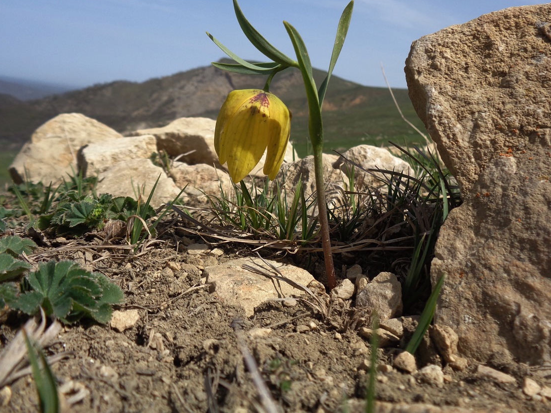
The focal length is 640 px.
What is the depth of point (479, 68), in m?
0.25
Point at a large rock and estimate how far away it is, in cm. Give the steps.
Location: (57, 147)
Edge pixels: (11, 177), (99, 122)
Size in the image = sqrt((99 - 11)^2 + (177 - 122)^2) = 104 px
True size ≈ 9.6 cm
Depth = focal length * true size / size in the image = 640 * 9.6 / 104 = 59.1 cm
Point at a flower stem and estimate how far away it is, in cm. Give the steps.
Location: (323, 216)
Edge pixels: (316, 145), (330, 289)
Size in the image = sqrt((330 - 316)^2 + (289 - 145)^2) = 145 px
True size ≈ 5.3 cm
Depth = focal length * true size / size in the image = 640 * 5.3 / 145 = 23.4 cm
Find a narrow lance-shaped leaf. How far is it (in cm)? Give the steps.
Location: (308, 87)
Edge pixels: (285, 21), (320, 145)
Size in the image = sqrt((320 - 285)^2 + (145 - 21)^2) = 129 px
True size ≈ 4.2 cm
Depth = focal length * true size / size in the image = 640 * 4.2 / 129 = 20.8 cm
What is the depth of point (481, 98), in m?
0.24
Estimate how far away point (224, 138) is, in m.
0.22
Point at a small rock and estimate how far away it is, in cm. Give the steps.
Location: (381, 295)
Edge pixels: (355, 306), (401, 287)
Size in the image = sqrt((401 - 355)^2 + (306 - 287)^2) = 50 px
True size ≈ 1.8 cm
Depth = focal length * true size / size in the image = 640 * 1.8 / 50 = 23.0 cm
